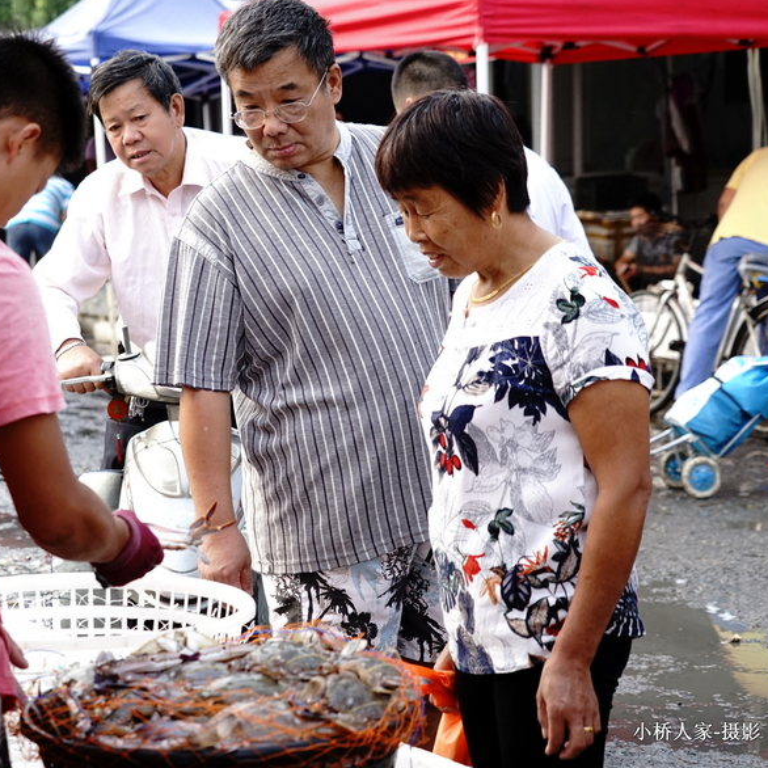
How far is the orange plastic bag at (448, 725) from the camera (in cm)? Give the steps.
Opposite edges: (429, 667), (459, 763)
True size ≈ 19.5 cm
Size in pixels = √((459 - 429)² + (763 - 667)²) = 101 px
Focal length ≈ 1310 px
Distance = focal length × true size / size in pixels = 1310 × 19.5 / 101 = 252.9 cm
